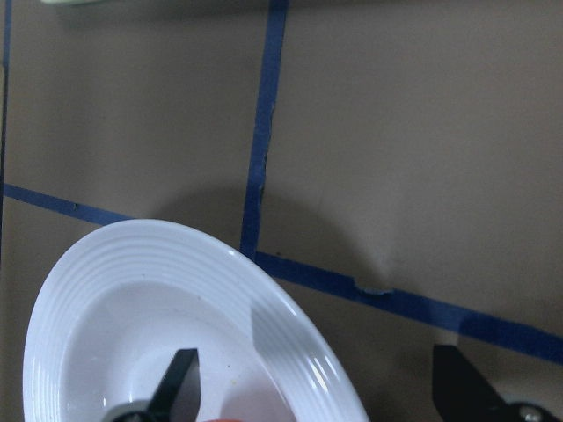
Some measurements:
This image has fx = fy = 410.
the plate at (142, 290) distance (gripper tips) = 9.0 centimeters
